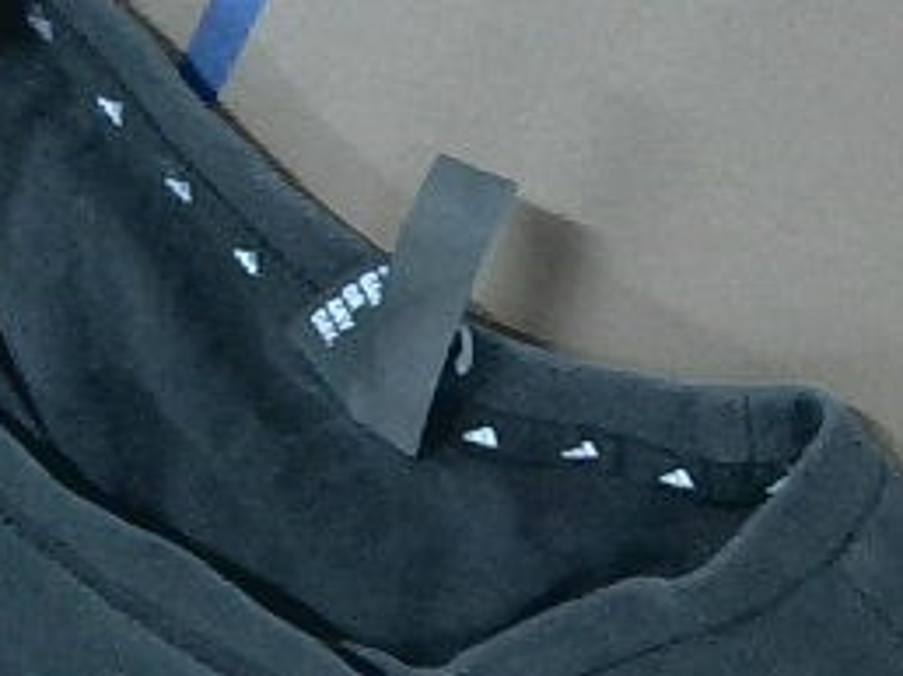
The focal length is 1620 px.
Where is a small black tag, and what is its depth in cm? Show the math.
Position in the image: (379, 330)
Opposite edges: (347, 412), (442, 156)
Size in pixels = sqrt((442 - 347)**2 + (412 - 156)**2) = 273 px
Actual size ~ 5.2 cm
Distance from the camera = focal length * actual size / size in pixels = 1620 * 5.2 / 273 = 30.9 cm
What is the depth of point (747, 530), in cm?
29.1
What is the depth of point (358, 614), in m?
0.319
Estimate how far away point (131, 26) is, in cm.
30.3
